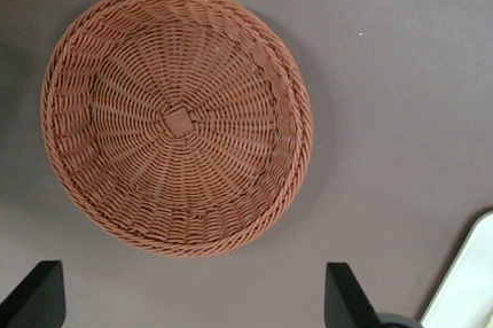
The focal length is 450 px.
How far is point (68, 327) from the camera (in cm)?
62.6
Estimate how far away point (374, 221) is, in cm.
50.5
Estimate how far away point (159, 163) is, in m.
0.52
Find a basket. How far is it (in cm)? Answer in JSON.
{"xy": [178, 114], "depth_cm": 49.7}
